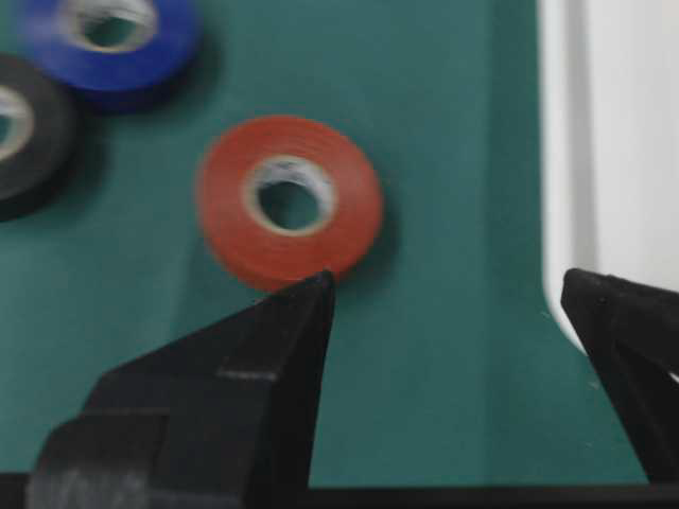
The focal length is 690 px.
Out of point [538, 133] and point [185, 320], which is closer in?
Point [185, 320]

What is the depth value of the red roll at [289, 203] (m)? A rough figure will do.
0.30 m

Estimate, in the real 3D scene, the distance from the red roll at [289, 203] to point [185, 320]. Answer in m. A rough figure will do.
0.07 m

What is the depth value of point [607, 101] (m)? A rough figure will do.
0.34 m

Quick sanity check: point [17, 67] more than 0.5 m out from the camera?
No

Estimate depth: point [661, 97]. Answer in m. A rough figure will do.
0.35 m

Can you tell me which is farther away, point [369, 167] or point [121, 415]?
Point [369, 167]

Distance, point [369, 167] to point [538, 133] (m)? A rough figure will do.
0.10 m

